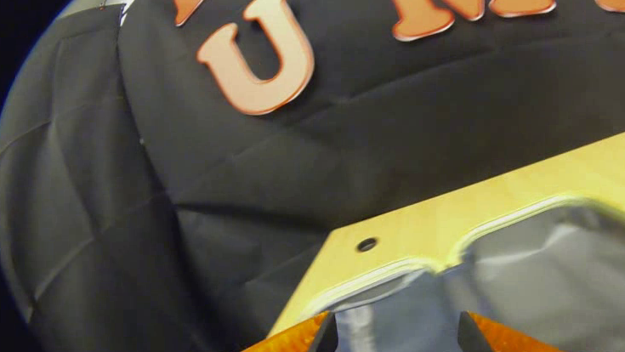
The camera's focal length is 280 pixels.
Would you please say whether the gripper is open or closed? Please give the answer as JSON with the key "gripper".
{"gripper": "open"}
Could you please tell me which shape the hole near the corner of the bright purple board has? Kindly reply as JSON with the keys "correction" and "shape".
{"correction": "The board is pale yellow, not bright purple.", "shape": "round"}
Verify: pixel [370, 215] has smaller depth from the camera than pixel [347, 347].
no
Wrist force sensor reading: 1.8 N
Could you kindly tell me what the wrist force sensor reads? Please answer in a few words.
It reads 1.8 N.
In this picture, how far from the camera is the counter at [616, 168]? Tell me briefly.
I'd say 0.283 metres.
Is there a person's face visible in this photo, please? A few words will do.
No, there isn't.
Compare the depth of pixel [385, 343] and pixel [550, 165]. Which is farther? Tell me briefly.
I'd go with pixel [550, 165].
